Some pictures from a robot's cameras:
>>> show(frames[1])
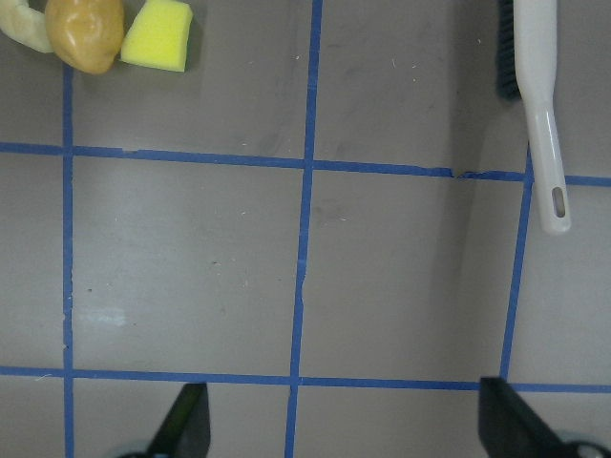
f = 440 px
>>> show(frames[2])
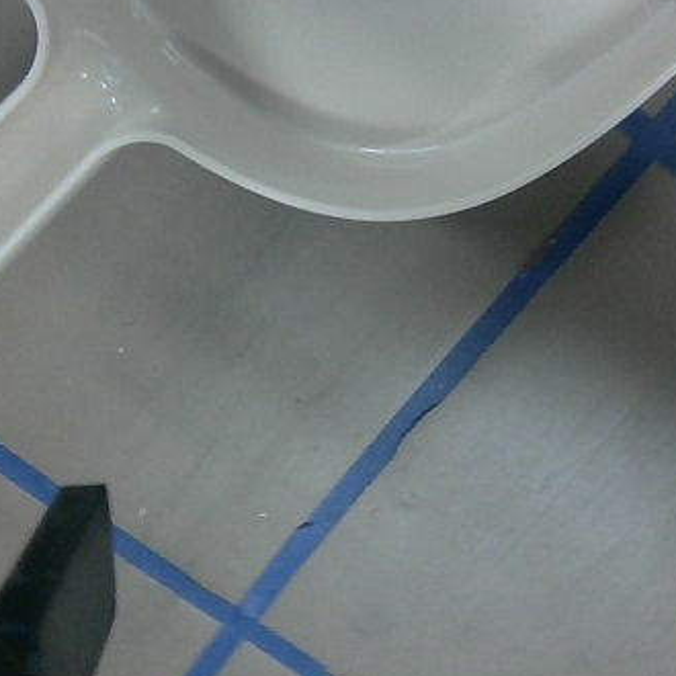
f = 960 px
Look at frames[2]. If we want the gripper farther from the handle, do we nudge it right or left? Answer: Right.
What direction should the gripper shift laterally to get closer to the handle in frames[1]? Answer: Right.
